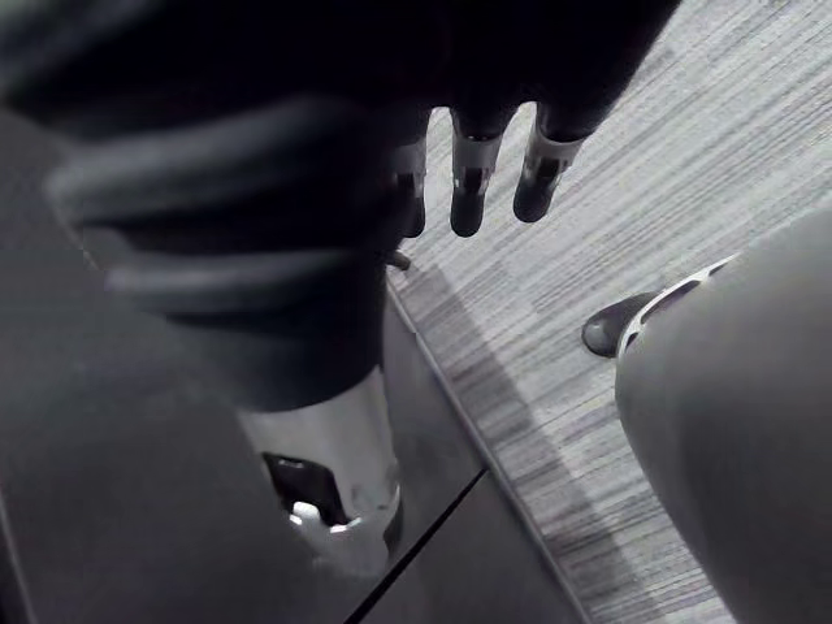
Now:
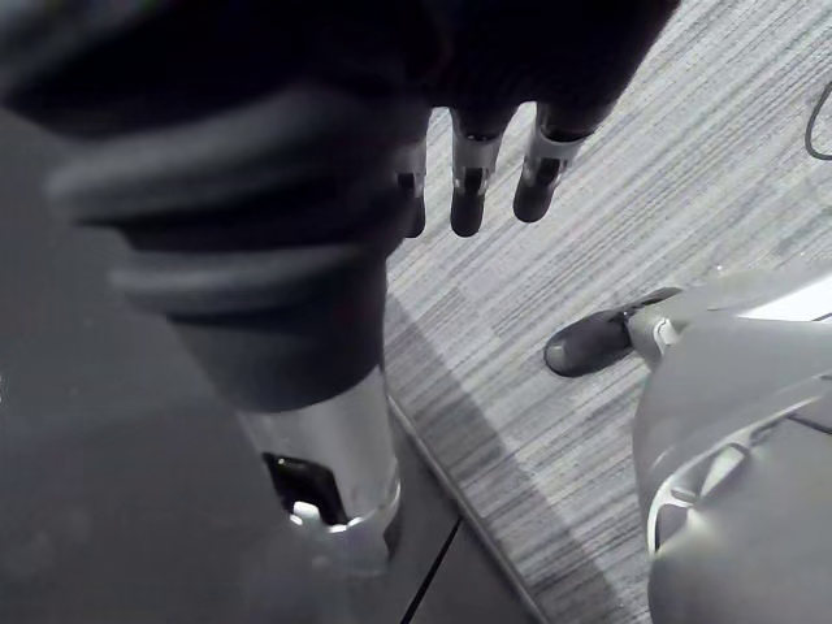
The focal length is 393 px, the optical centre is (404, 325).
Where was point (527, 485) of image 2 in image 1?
[552, 457]
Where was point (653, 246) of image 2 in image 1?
[707, 230]
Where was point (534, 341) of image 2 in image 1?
[574, 319]
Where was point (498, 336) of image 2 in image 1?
[537, 311]
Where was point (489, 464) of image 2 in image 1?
[517, 434]
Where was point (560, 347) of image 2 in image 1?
[599, 327]
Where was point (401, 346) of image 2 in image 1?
[440, 315]
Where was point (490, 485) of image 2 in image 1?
[517, 453]
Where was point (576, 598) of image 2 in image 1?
[591, 568]
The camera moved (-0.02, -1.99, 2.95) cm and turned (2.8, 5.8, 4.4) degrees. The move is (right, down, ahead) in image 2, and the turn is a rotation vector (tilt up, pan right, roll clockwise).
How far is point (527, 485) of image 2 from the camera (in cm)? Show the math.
Match in image 1: (552, 457)
Lens distortion: small
With the camera's turn undone = (552, 457) rotated by (-2.8, -5.8, -4.4) degrees = (520, 464)
Shift in y = 464 − 485 = -21 px
Pixels from centre = 464 − 325 = 139 px
Depth = (focal length × move down − pixels from centre × move ahead) ÷ shift = (393 × (-1.99) − 139 × 2.95) ÷ (-21) = (-782.07 − 410.05) ÷ (-21) = -1192.12 ÷ (-21) = 56.8 cm
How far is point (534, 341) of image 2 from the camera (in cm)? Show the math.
Match in image 1: (574, 319)
Lens distortion: small
With the camera's turn undone = (574, 319) rotated by (-2.8, -5.8, -4.4) degrees = (528, 327)
Shift in y = 327 − 341 = -14 px
Pixels from centre = 327 − 325 = 2 px
Depth = (focal length × move down − pixels from centre × move ahead) ÷ shift = (393 × (-1.99) − 2 × 2.95) ÷ (-14) = (-782.07 − 5.9) ÷ (-14) = -787.97 ÷ (-14) = 56.3 cm
